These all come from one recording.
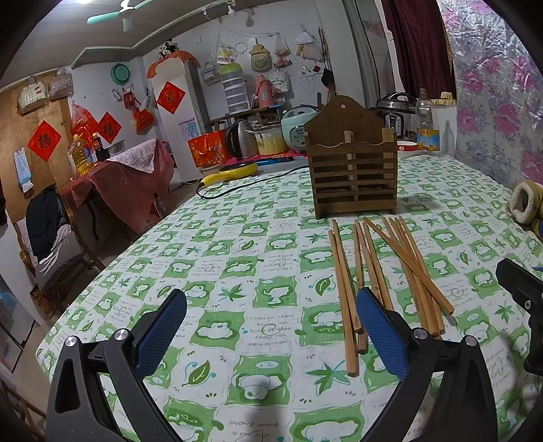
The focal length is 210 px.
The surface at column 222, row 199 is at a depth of 52 cm.
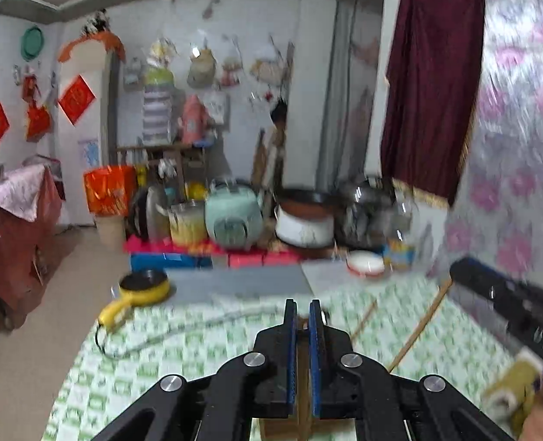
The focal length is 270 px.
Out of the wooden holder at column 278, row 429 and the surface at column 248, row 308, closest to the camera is the wooden holder at column 278, row 429.
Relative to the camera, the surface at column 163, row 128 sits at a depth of 192 cm.
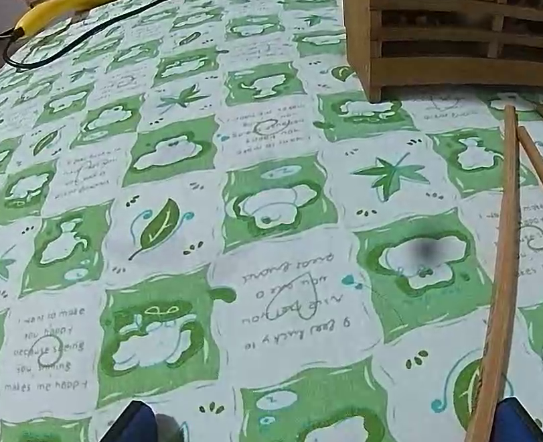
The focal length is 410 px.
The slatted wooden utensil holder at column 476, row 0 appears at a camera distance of 17 cm.
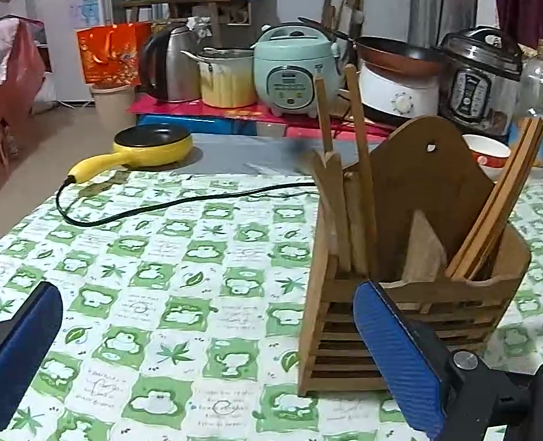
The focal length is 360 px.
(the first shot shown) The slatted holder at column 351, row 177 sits 30 cm from the camera.
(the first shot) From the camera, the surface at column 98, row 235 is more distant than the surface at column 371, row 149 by 133 cm.
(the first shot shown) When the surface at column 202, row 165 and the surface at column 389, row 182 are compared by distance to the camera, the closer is the surface at column 389, row 182.
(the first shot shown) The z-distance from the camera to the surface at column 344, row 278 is 20 cm.
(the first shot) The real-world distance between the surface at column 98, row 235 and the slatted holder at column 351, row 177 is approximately 233 cm.
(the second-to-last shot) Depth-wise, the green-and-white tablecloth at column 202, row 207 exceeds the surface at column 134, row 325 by 3 cm.
